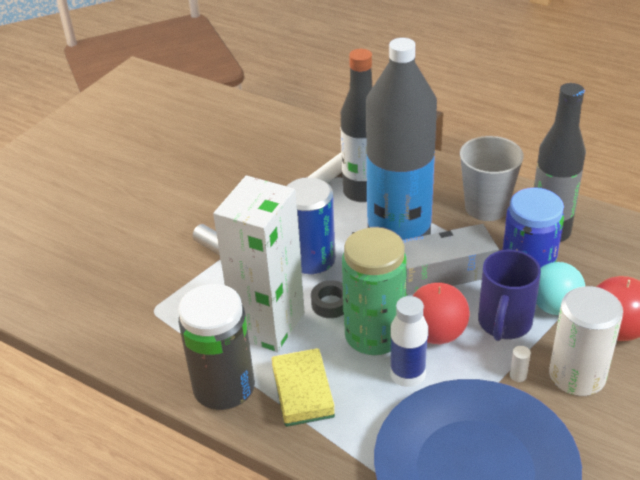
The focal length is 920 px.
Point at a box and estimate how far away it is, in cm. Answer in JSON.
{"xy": [262, 258], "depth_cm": 104.9}
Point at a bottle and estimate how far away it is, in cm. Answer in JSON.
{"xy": [356, 126], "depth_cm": 127.7}
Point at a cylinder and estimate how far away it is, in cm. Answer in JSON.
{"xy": [520, 363], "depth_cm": 107.9}
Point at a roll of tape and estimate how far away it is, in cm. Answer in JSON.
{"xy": [327, 291], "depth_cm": 121.7}
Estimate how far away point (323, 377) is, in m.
1.088
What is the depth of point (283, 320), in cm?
114.0
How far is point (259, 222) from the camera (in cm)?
102.2
